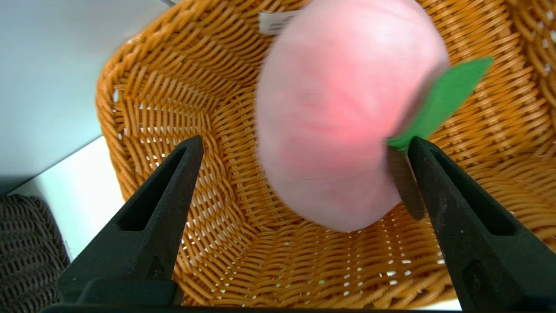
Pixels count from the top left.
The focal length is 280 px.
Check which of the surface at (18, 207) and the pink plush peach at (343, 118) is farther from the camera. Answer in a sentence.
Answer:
Comparing the surface at (18, 207) with the pink plush peach at (343, 118), the object at greater depth is the surface at (18, 207).
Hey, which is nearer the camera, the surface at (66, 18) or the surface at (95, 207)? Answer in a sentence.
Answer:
Of the surface at (66, 18) and the surface at (95, 207), nearest the camera position is the surface at (66, 18).
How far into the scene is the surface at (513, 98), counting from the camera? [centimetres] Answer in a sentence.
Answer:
From the lens, the surface at (513, 98) is about 17 cm away.
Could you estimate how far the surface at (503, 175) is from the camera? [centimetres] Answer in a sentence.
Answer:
The depth of the surface at (503, 175) is 17 cm.
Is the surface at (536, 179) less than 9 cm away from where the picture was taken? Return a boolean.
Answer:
false
